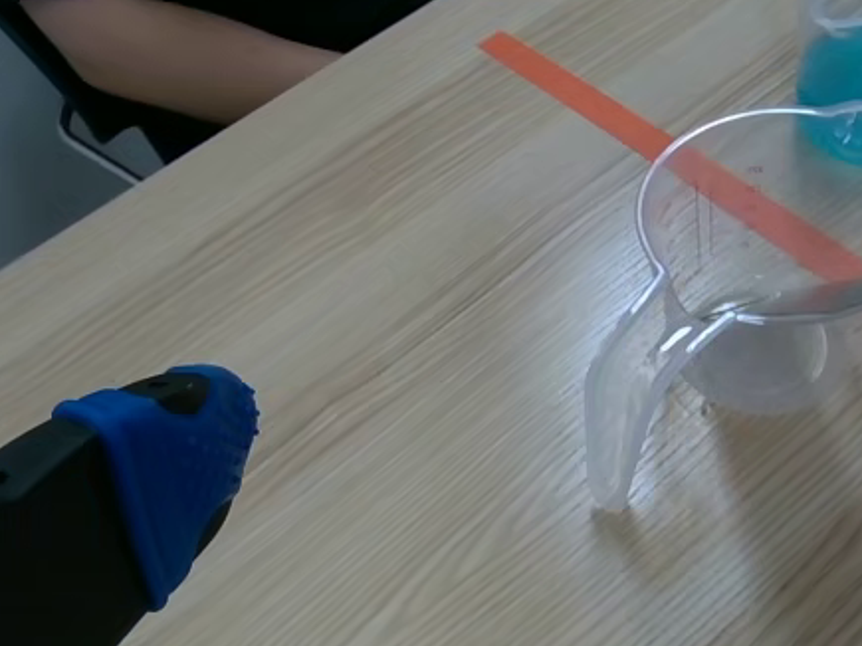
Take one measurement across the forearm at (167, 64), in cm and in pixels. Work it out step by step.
Real size ≈ 7.8 cm
Endpoints: (154, 104), (187, 8)
Size in pixels = √((187 - 154)² + (104 - 8)²) = 102 px
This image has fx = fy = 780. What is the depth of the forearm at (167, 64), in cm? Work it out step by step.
Distance = focal length · real size / size in pixels = 780 · 7.8 / 102 = 59.6 cm
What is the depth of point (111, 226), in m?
0.441
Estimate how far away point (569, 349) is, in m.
0.344
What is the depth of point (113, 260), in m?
0.426
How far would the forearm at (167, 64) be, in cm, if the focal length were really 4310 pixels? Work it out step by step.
Distance = focal length · real size / size in pixels = 4310 · 7.8 / 102 = 329.6 cm
